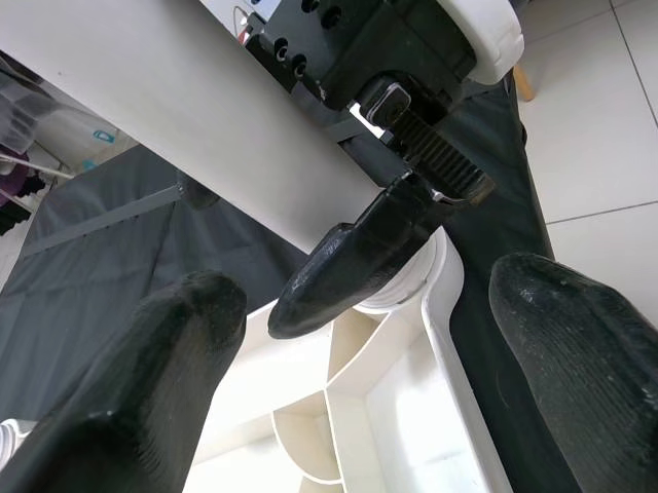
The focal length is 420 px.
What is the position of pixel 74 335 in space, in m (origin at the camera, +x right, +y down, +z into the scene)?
(-0.302, 0.104, 0.479)

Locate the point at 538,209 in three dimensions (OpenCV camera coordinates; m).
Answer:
(0.122, -0.022, 0.247)

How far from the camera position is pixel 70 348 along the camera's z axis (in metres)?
0.471

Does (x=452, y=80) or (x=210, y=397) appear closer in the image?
(x=210, y=397)

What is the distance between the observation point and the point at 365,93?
0.385ft

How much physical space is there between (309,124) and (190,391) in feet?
0.410

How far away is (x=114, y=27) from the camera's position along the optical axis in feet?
0.417

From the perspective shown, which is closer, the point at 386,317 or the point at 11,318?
the point at 386,317

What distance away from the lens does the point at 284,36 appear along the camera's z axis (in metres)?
0.127

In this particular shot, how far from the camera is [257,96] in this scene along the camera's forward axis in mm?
153

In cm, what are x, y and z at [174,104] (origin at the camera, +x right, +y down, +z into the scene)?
(-5.5, -4.9, 14.2)

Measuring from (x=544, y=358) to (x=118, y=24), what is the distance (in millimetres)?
147

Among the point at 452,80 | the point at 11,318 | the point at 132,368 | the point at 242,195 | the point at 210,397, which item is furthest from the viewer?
the point at 11,318

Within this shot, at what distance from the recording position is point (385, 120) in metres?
0.119

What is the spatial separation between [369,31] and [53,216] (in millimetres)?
824

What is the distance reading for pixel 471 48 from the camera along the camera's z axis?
4.59 inches

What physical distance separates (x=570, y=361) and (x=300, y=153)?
12.4cm

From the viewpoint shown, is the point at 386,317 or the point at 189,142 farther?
the point at 386,317

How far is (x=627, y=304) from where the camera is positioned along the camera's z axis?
68mm

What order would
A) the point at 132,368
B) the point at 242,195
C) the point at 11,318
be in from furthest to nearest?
the point at 11,318 → the point at 242,195 → the point at 132,368

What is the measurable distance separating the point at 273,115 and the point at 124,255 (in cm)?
42.3

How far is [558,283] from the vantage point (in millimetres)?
77

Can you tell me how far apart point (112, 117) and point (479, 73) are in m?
0.126
